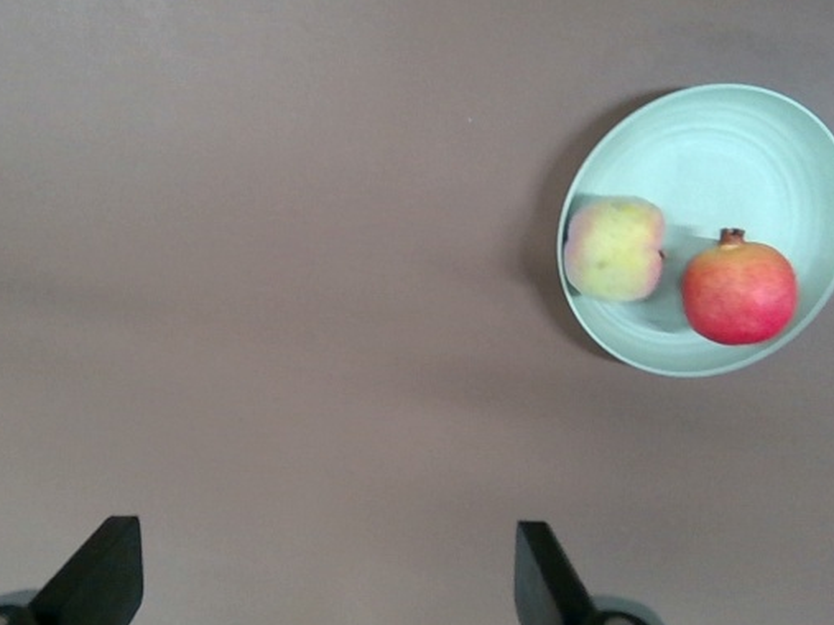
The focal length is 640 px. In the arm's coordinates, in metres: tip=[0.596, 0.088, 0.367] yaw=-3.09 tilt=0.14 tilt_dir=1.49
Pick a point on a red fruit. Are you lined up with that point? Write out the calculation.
Red fruit: pixel (739, 285)
Where the gripper would land: (365, 263)
Offset right in the image ≈ 0.256 m
Offset up in the image ≈ -0.001 m
Image right, in the arm's axes = (cos(yaw), sin(yaw)) = (cos(-3.09), sin(-3.09)) = (-0.999, -0.052)
Image up, in the arm's axes = (-sin(yaw), cos(yaw)) = (0.052, -0.999)
Move = offset right × image right + offset up × image up = 0.256 × (-0.999, -0.052) + (-0.001) × (0.052, -0.999) = (-0.256, -0.012) m
New position = tip + move = (0.596, 0.088) + (-0.256, -0.012) = (0.340, 0.076) m
Length of the move = √((-0.256)² + (-0.012)²) = 0.256 m
Lined up (within 0.02 m)? 0.256 ≥ 0.02, so no
